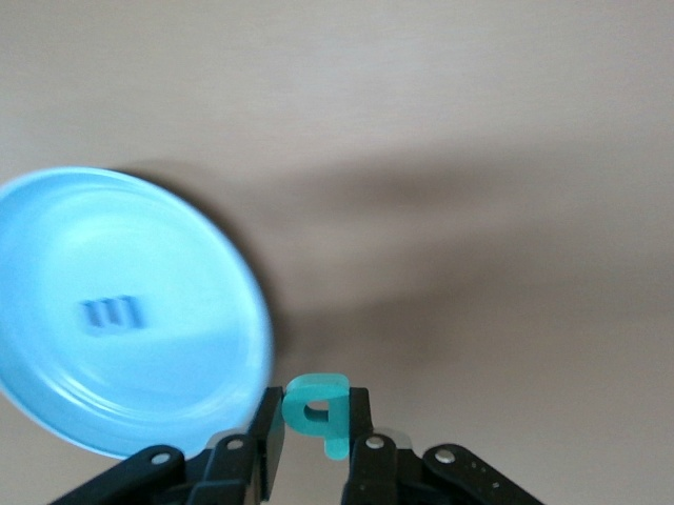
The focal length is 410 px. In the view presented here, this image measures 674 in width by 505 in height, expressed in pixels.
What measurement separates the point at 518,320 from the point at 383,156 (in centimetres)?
12.5

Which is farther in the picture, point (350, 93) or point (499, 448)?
point (499, 448)

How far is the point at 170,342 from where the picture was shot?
267 mm

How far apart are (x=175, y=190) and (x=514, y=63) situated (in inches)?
7.73

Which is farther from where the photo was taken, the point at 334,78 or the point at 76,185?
the point at 76,185

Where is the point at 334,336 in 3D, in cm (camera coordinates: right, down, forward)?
(-0.4, 5.0, 25.7)

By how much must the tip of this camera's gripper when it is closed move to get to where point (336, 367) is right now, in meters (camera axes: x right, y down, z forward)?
(0.008, 0.009, 0.100)

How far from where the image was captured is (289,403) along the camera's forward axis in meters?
0.145

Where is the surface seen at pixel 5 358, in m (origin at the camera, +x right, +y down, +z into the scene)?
(-0.223, 0.068, 0.270)

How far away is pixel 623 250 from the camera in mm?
221

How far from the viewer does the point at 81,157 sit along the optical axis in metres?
0.241

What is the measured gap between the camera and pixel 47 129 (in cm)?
23.8

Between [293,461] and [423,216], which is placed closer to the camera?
[423,216]

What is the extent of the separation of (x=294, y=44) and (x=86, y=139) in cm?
13.4

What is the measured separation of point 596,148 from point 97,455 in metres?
0.397

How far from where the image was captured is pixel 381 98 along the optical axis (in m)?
0.212

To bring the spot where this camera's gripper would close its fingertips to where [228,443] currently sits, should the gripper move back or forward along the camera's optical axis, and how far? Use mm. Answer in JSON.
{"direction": "back", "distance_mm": 47}

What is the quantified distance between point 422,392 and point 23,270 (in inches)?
10.60

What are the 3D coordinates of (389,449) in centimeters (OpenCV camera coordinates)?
(1.4, 5.4, 11.4)

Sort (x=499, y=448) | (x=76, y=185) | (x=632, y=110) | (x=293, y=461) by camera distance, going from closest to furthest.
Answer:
(x=632, y=110) < (x=76, y=185) < (x=499, y=448) < (x=293, y=461)

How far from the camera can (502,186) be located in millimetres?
219

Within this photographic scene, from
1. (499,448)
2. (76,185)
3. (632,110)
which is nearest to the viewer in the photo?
(632,110)

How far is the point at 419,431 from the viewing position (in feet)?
0.894

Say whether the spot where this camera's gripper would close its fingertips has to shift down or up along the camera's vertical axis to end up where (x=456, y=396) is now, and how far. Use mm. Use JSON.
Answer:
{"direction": "down", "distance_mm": 27}

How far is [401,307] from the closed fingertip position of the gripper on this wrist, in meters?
0.100

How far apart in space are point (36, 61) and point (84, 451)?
0.277 m

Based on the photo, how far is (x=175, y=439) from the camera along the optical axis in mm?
275
